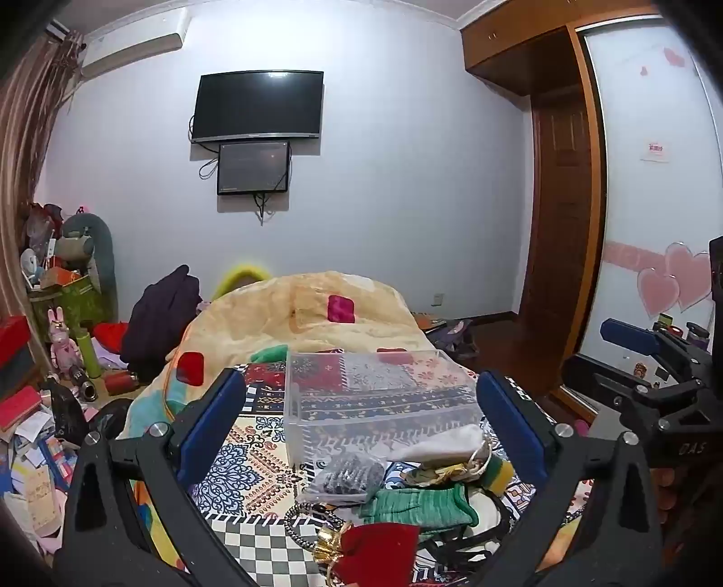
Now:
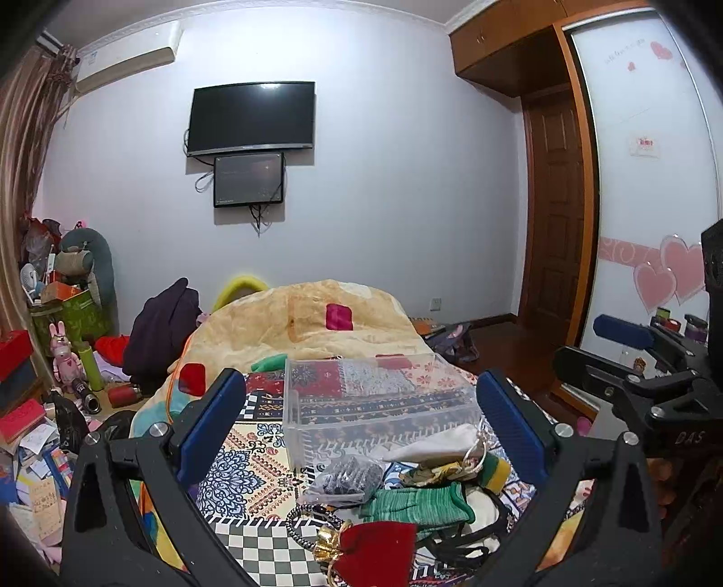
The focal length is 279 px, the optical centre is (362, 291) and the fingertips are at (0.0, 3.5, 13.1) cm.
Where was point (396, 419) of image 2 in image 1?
[399, 417]
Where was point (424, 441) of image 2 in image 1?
[429, 441]
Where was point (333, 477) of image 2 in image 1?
[334, 475]
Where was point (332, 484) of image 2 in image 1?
[333, 482]
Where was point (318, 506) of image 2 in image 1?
[317, 505]
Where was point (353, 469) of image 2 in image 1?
[354, 468]
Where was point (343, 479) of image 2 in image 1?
[344, 478]
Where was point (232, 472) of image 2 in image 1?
[229, 466]
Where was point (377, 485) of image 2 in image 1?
[378, 484]
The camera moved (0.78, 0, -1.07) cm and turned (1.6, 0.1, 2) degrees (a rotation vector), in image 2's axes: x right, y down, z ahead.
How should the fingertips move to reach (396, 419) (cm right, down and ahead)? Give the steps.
Match in image 1: (399, 417)
Lens distortion: small
Without the rotation = (399, 417) rotated by (-1.6, -0.1, -2) degrees = (404, 425)
Parallax in x = 404 - 396 = 8 px, too small to triangulate
Depth by eye: about 28.5 cm
Right of the camera: about 3.9 cm
Down from the camera: about 14.3 cm
From the fingertips = (right, down, depth) - fingertips = (3.9, 14.3, 28.5) - (0.0, 3.5, 13.1) = (3.9, 10.8, 15.4) cm
If I closed now, would that point be between the fingertips? no
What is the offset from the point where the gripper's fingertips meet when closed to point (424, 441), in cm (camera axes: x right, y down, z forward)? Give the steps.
Match in image 1: (429, 441)
Lens distortion: too large to triangulate
Depth by eye: about 23.2 cm
Right of the camera: about 5.9 cm
Down from the camera: about 14.2 cm
From the fingertips = (right, down, depth) - fingertips = (5.9, 14.2, 23.2) - (0.0, 3.5, 13.1) = (5.9, 10.7, 10.1) cm
If I closed now, would that point be between the fingertips? no
